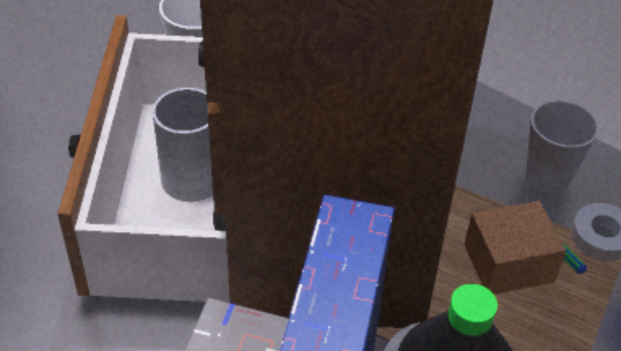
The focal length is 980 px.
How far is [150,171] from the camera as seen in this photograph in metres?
1.11

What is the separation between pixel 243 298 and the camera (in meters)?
0.96

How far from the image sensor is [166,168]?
1.05 m

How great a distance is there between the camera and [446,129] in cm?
77.9

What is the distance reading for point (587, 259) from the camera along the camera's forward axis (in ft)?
3.46

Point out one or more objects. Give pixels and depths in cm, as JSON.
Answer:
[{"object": "cup", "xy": [551, 158], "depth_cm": 107.3}]

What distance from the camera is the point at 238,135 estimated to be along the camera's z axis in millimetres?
796

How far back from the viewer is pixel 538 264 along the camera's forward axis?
3.274 ft
